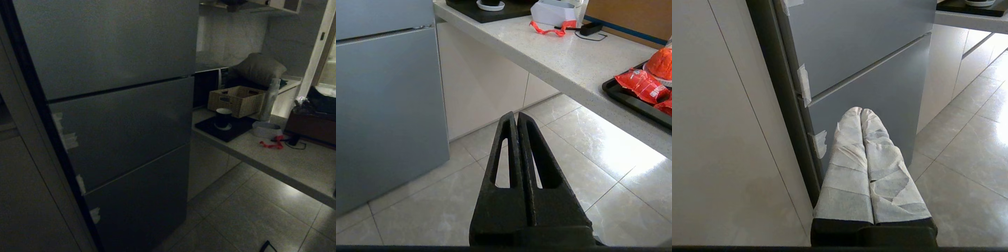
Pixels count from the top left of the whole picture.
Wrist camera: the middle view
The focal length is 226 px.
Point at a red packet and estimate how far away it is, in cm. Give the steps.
Location: (642, 85)
Edges: (624, 72), (661, 97)
Size in the image = sqrt((661 - 624)**2 + (97 - 72)**2) = 45 px
True size ~ 7.9 cm
Distance = focal length * true size / size in the image = 226 * 7.9 / 45 = 39.7 cm
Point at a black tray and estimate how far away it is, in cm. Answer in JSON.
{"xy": [639, 103], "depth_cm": 38.5}
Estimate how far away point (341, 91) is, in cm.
74.8
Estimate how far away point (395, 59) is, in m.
0.794
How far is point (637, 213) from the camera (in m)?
1.119
